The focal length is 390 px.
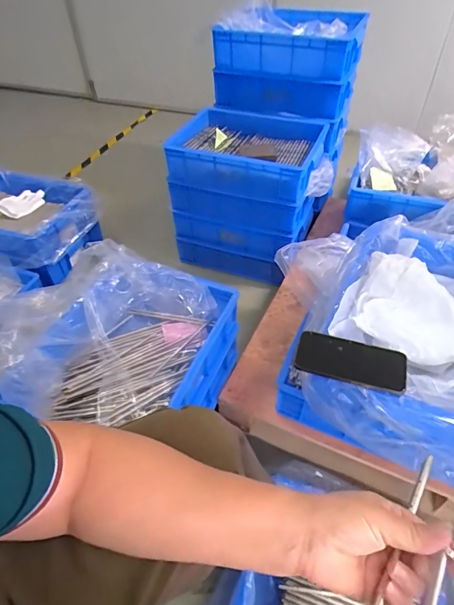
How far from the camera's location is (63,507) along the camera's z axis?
0.321 metres

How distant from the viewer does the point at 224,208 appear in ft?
3.706

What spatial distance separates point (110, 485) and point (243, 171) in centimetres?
86.7

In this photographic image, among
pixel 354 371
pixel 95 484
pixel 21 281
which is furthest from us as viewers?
pixel 21 281

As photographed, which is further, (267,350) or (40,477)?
(267,350)

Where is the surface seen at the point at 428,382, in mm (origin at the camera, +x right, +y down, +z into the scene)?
(310, 123, 597)

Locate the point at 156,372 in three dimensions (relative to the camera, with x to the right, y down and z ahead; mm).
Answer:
(-138, 138, 763)

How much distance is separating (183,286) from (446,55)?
5.559 ft

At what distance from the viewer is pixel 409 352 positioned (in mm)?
630

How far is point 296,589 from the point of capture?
65.4cm

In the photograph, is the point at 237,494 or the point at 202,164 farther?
the point at 202,164

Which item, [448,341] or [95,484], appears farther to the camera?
[448,341]

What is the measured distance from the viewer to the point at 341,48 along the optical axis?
98.4 cm

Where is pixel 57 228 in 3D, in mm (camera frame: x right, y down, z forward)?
(-545, -238, 1255)

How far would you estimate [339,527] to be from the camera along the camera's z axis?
0.305m

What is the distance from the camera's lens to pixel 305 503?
322mm

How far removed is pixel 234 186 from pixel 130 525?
2.950ft

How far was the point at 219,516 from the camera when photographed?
1.042ft

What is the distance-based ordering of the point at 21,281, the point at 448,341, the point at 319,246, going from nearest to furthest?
the point at 448,341 → the point at 319,246 → the point at 21,281

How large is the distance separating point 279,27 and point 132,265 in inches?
34.21

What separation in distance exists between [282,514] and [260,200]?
855 millimetres

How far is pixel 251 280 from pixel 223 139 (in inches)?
17.06

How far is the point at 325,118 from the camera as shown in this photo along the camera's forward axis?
1.114 metres
